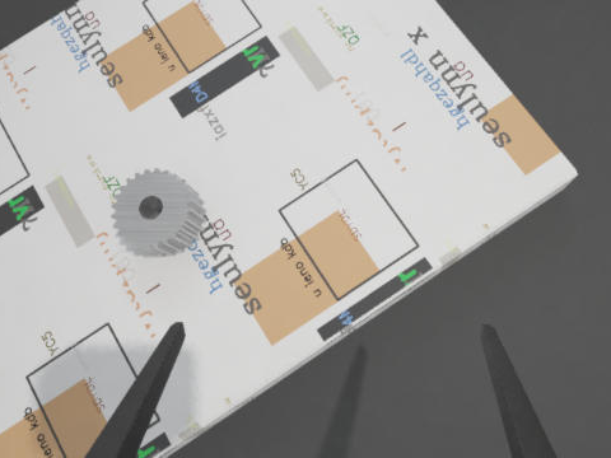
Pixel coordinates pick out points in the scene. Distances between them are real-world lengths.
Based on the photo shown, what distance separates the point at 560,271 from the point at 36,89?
0.688 ft

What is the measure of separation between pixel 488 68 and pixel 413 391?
118mm

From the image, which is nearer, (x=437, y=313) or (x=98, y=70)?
(x=437, y=313)

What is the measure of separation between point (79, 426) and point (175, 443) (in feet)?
0.109

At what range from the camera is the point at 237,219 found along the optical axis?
200mm

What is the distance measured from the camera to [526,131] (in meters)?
0.191

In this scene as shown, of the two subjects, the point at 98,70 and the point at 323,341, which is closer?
the point at 323,341

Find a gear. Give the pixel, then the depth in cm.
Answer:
[148, 205], 19.6 cm

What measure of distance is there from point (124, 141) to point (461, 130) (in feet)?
0.406

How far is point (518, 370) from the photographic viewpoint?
19.1 cm

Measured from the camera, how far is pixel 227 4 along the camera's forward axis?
0.221m

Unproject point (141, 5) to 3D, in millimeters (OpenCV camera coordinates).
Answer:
(-64, -88, 227)

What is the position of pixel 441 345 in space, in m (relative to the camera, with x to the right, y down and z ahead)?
(0.048, 0.042, 0.198)

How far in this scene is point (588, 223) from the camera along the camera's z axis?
0.652ft

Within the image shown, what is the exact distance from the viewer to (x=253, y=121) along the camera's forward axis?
0.208 m

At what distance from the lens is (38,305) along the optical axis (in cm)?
20.5

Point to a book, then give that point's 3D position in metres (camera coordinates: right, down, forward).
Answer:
(281, 168), at (-0.008, -0.022, 0.202)

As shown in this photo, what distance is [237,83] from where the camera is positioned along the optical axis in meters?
0.213
